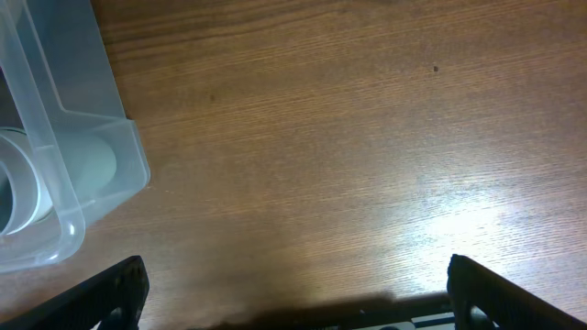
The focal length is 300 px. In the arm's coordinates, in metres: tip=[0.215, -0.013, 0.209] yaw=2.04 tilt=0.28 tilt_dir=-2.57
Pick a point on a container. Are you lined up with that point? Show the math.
Container: at (60, 97)
Going straight down, the gripper lands at: (298, 166)
Offset right in the picture ~ -0.246 m
Offset up in the picture ~ 0.071 m
Picture right, in the arm's axes = (cos(yaw), sin(yaw)) = (cos(2.04), sin(2.04)) = (-0.452, 0.892)
Picture up, in the arm's axes = (-sin(yaw), cos(yaw)) = (-0.892, -0.452)
Move = offset right * picture right + offset up * picture up = -0.246 * (-0.452, 0.892) + 0.071 * (-0.892, -0.452) = (0.048, -0.252) m
New position = tip + move = (0.215, -0.013) + (0.048, -0.252) = (0.263, -0.265) m
Distance to move = sqrt(0.048**2 + (-0.252)**2) = 0.257 m
Lined up (within 0.02 m)? 0.257 >= 0.02, so no
